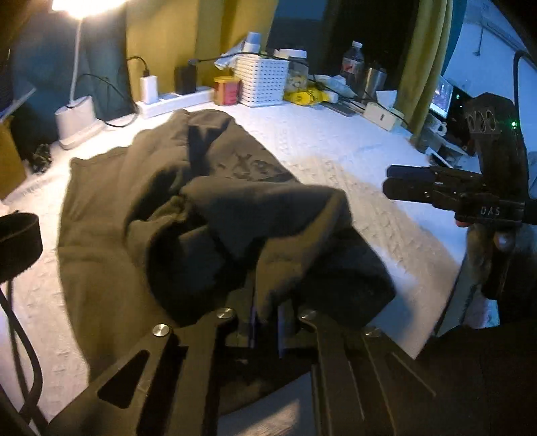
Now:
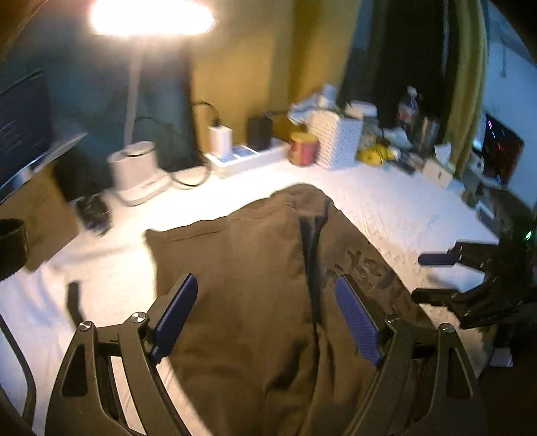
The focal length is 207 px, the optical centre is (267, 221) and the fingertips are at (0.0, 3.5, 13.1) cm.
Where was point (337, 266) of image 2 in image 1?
[219, 165]
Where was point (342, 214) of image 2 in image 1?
[241, 128]
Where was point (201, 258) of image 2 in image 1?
[108, 173]
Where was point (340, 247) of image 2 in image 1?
[228, 150]
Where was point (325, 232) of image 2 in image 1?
[217, 141]
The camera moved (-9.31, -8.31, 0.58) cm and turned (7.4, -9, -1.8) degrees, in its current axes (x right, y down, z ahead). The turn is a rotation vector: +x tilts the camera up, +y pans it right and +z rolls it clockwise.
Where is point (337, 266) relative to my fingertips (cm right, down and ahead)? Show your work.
In image 1: (219, 165)
Lens distortion: small
With the camera's turn undone = (219, 165) rotated by (-7.4, 9, 1.8) degrees = (254, 193)
Parallax in x = 254 - 337 = -83 px
Pixels from centre = 254 - 267 = -13 px
Depth = (focal length × move right - pixels from centre × move ahead) / parallax = (207 × (-9.31) - (-13) × 0.58) / (-83) = (-1927.17 - (-7.54)) / (-83) = -1919.63 / (-83) = 23.1 cm
Right of the camera ≈ 8.3 cm
Down from the camera ≈ 5.3 cm
From the fingertips = (right, down, depth) - fingertips = (8.3, 5.3, 23.1) - (0.0, 3.5, 13.1) = (8.3, 1.8, 10.0) cm
Between the fingers? no
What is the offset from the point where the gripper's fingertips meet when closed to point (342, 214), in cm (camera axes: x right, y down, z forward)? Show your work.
In image 1: (241, 128)
Lens distortion: too large to triangulate
Depth ≈ 26.9 cm
Right of the camera ≈ 10.3 cm
Down from the camera ≈ -1.0 cm
From the fingertips = (right, down, depth) - fingertips = (10.3, -1.0, 26.9) - (0.0, 3.5, 13.1) = (10.3, -4.5, 13.8) cm
Between the fingers? no
